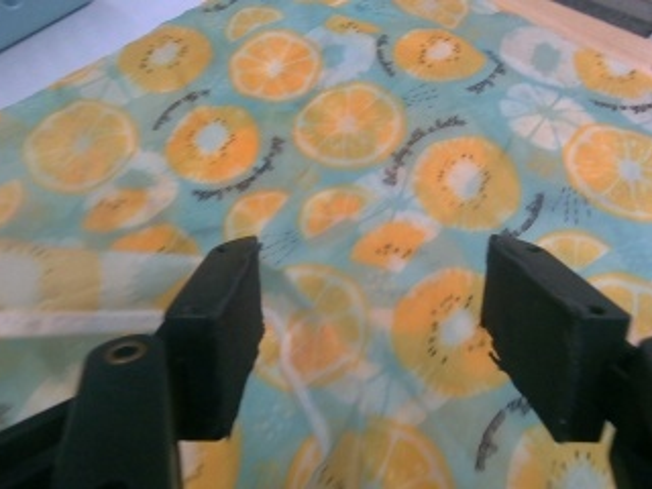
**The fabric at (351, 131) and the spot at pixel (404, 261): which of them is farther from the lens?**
The fabric at (351, 131).

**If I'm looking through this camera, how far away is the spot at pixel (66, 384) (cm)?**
16.2 cm.

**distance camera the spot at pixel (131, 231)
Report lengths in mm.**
194 mm.

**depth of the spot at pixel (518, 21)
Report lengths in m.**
0.243 m.

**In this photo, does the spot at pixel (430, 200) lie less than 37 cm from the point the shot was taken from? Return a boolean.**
True

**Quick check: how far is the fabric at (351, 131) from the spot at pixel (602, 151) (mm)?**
111 mm.

